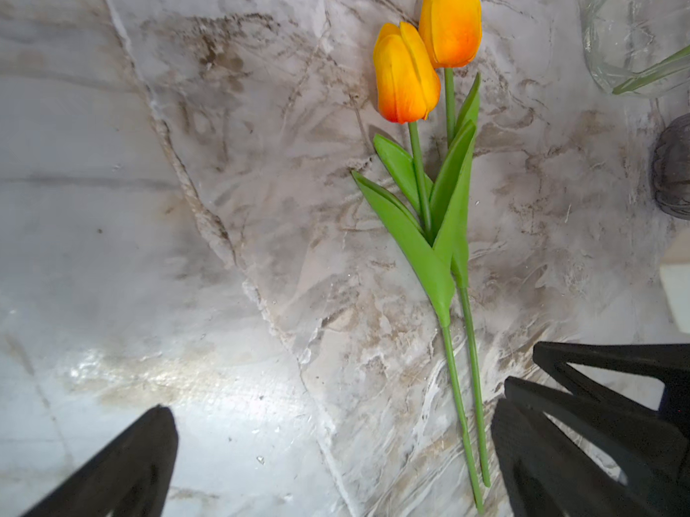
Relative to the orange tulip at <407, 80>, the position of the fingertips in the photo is lower.
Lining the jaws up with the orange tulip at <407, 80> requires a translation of 36 mm to the right and 77 mm up.
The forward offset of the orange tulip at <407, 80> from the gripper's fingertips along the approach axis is 118 mm.
